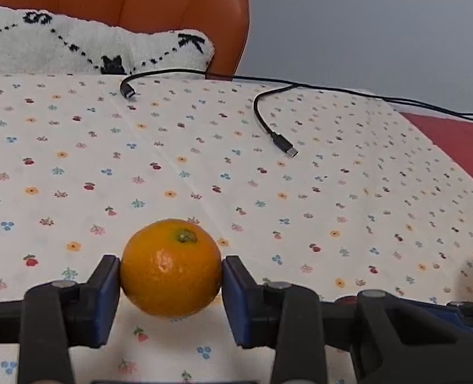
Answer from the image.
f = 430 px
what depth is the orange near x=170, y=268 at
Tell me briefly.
Close to 5.5 inches.

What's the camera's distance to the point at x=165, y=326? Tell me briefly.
Roughly 7.8 inches.

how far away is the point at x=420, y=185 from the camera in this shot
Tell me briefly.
Roughly 16.6 inches from the viewpoint.

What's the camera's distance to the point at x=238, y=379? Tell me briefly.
7.4 inches from the camera.

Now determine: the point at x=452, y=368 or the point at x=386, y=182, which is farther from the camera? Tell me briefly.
The point at x=386, y=182.

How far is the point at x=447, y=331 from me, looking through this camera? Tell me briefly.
Close to 3.2 inches.

